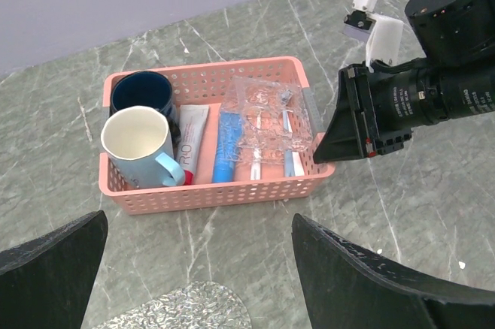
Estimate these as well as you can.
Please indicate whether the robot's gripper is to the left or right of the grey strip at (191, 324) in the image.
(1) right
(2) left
(1) right
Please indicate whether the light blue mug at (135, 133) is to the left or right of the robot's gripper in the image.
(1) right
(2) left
(2) left
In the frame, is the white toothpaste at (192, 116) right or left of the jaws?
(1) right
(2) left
(2) left
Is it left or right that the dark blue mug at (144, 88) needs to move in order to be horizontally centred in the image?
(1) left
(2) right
(2) right
